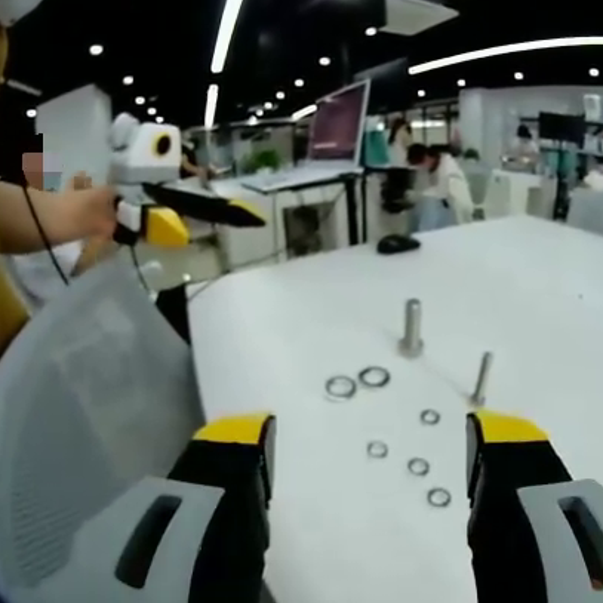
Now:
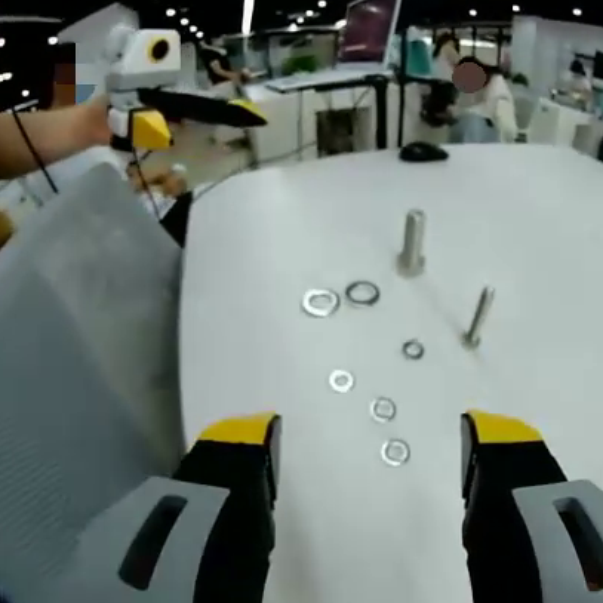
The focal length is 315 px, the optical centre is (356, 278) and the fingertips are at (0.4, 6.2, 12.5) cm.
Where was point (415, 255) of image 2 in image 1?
[415, 339]
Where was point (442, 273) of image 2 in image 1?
[441, 350]
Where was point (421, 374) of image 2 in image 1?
[441, 434]
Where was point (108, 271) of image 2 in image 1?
[123, 367]
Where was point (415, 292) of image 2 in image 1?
[420, 370]
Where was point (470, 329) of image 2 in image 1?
[475, 391]
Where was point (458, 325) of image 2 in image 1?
[464, 390]
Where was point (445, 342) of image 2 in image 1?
[456, 407]
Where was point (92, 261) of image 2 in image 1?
[106, 355]
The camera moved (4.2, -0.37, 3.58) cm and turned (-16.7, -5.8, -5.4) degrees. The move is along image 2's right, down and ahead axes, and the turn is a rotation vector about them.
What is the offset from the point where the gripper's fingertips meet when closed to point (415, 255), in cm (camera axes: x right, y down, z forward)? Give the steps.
Same point in image 1: (415, 339)
Lens distortion: small
Corrected for the turn = (415, 339) rotated by (16.7, 5.8, 5.4) degrees = (446, 254)
Parallax in x = 446 - 415 = 31 px
Pixels from centre = 446 - 356 = 90 px
Depth = (focal length · move right - pixels from centre · move ahead) / parallax = (315 · 4.2 - 90 · 3.58) / 31 = (1323 - 322.2) / 31 = 1000.8 / 31 = 32.3 cm
Right of the camera = (x - centre x) · depth / focal length = (415 - 356) · 32.3 / 315 = 6.0 cm
Down from the camera = (y - centre y) · depth / focal length = (255 - 278) · 32.3 / 315 = -2.4 cm
From the fingertips = (right, down, depth) - fingertips = (6.0, -2.4, 32.3) - (0.4, 6.2, 12.5) = (5.6, -8.6, 19.8) cm
Would closing now pinch that exact spot? no
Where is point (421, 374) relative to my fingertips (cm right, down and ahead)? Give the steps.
Same point in image 1: (441, 434)
Lens distortion: too large to triangulate
Depth ≈ 23.0 cm
Right of the camera ≈ 4.9 cm
Down from the camera ≈ 7.4 cm
From the fingertips = (right, down, depth) - fingertips = (4.9, 7.4, 23.0) - (0.4, 6.2, 12.5) = (4.5, 1.2, 10.5) cm
Would closing now pinch that exact spot? no
